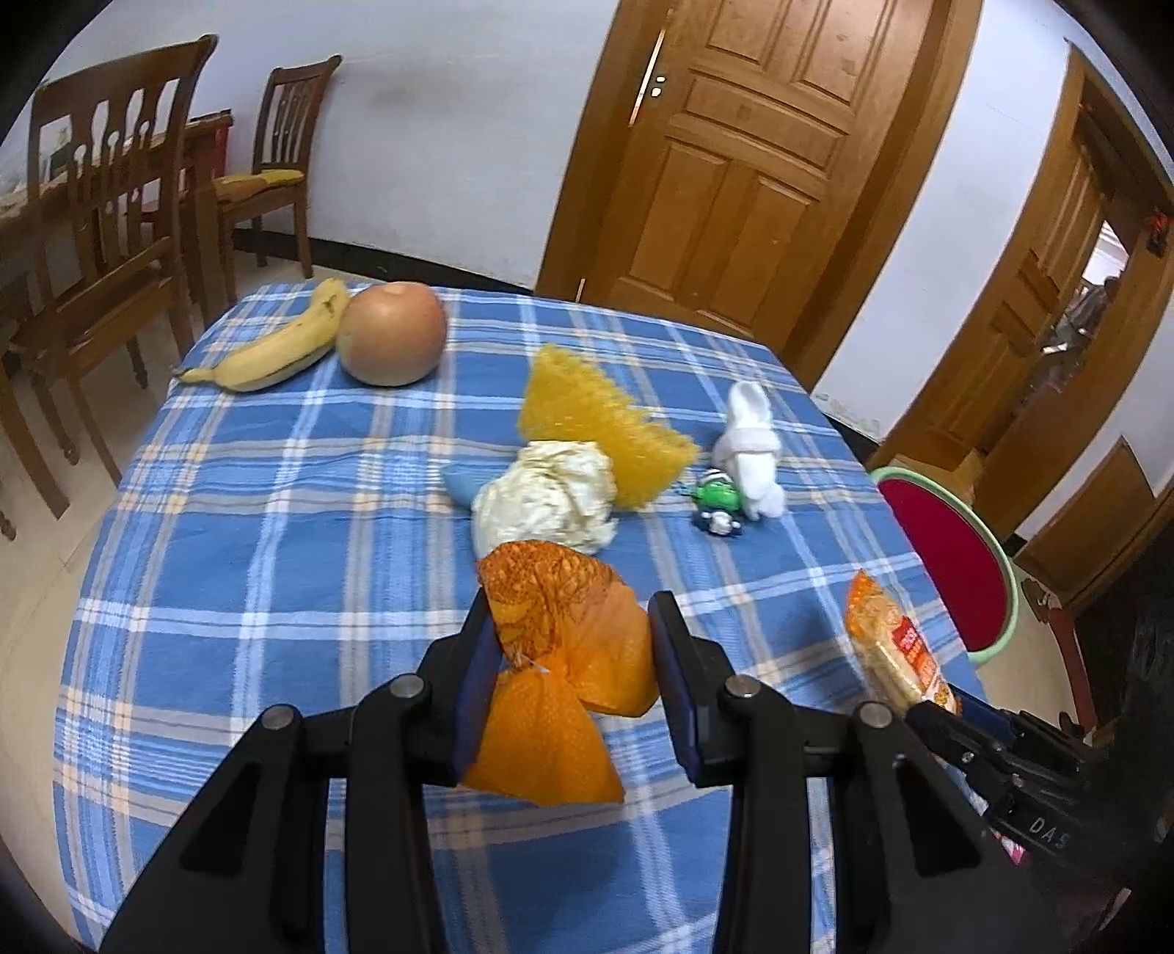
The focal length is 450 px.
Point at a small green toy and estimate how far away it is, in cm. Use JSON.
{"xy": [715, 494], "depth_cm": 25.5}
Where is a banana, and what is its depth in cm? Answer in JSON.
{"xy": [271, 359], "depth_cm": 22.3}
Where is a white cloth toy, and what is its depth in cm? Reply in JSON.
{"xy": [748, 452], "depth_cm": 26.6}
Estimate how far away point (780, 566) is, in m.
0.251
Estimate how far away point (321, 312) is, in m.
0.252
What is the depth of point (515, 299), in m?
0.391
